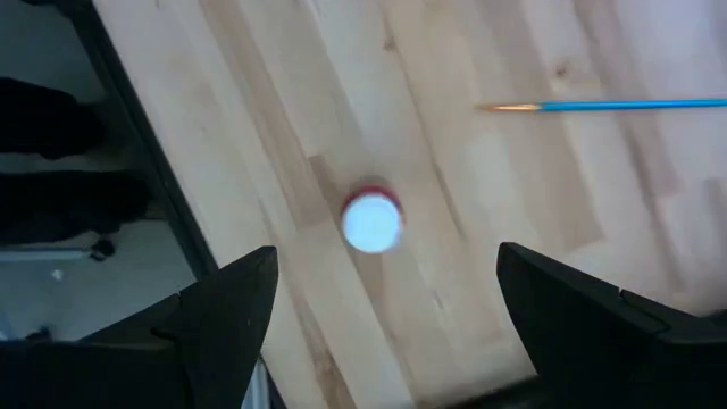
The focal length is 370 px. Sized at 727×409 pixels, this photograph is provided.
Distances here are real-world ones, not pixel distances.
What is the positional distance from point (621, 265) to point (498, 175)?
0.375 feet

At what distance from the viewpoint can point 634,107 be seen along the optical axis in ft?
0.826

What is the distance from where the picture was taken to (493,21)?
24.9cm

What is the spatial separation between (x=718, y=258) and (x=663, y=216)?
51 mm

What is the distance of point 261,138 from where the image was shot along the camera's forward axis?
0.875ft

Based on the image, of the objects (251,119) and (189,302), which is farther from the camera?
(251,119)

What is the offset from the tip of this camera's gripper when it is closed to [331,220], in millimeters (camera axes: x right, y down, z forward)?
(-33, -3, 163)

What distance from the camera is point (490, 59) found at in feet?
0.828

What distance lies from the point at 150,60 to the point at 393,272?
9.21 inches

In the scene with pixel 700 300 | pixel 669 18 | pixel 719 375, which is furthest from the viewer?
pixel 700 300

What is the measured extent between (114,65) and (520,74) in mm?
289

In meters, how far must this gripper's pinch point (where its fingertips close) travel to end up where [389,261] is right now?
0.168

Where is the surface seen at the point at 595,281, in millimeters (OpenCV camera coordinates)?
(51, 18, 80)

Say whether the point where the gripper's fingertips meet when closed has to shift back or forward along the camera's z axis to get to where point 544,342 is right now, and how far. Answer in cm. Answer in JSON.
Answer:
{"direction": "back", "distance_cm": 2.4}

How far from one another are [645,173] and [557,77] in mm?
93

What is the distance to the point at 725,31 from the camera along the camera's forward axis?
9.58 inches

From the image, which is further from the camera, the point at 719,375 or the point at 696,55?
the point at 696,55

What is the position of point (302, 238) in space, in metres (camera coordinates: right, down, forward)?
(-0.044, 0.028, 0.275)

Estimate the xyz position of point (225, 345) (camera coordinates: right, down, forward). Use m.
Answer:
(-0.027, 0.029, 0.072)

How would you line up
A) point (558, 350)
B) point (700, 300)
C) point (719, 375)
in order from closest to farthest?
point (719, 375), point (558, 350), point (700, 300)

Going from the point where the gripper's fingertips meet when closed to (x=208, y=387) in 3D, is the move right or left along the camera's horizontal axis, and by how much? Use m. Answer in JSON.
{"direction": "left", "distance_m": 0.038}

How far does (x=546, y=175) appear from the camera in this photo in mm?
261

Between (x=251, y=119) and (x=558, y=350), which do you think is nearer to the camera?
(x=558, y=350)

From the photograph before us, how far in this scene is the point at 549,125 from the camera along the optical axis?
0.842 ft

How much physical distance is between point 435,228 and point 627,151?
145mm

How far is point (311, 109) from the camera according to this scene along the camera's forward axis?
26.2 cm

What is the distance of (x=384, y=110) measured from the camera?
260mm
